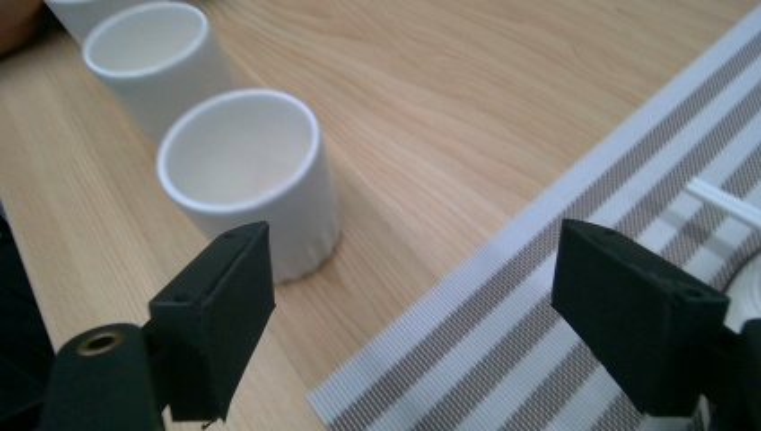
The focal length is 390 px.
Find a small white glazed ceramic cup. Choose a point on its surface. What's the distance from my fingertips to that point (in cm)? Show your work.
Where the fingertips would meet: pixel (410, 238), depth ≈ 11.2 cm
Small white glazed ceramic cup: pixel (241, 166), depth ≈ 18.0 cm
Forward = object depth - fingertip depth = 18.0 - 11.2 = 6.8 cm
Right of the fingertips ≈ -7.3 cm
Down from the fingertips ≈ -2.9 cm
Distance = √(forward² + right² + down²) = √(6.8² + (-7.3)² + (-2.9)²) = 10.4 cm
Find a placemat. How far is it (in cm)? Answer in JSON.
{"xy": [480, 363], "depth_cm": 16.7}
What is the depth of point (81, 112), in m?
0.27
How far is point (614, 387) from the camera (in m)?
0.16
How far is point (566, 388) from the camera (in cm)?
15.9
